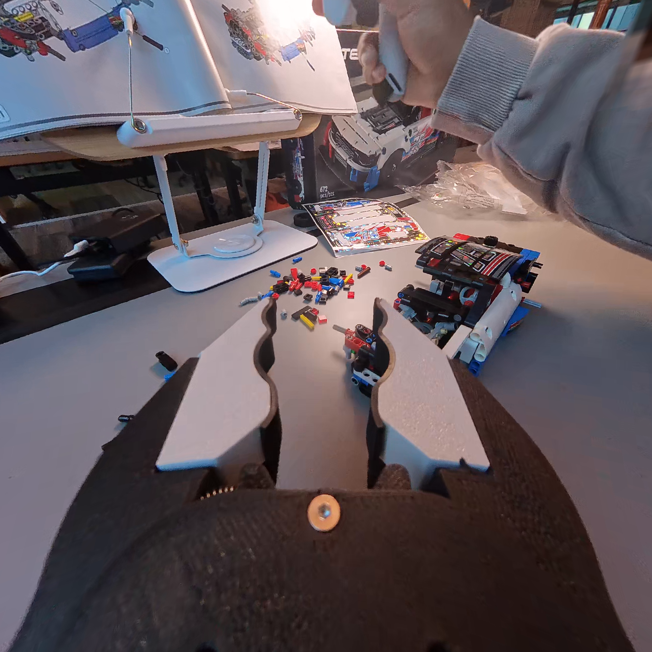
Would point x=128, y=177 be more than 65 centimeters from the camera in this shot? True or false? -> True.
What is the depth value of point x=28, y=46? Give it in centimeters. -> Approx. 20.6 centimeters.
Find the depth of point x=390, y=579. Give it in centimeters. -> Approx. 4.3 centimeters.
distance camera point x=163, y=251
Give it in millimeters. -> Approx. 425 millimeters.
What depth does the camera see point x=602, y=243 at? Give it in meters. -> Approx. 0.406 meters.
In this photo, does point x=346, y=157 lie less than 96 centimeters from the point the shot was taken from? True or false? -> True.
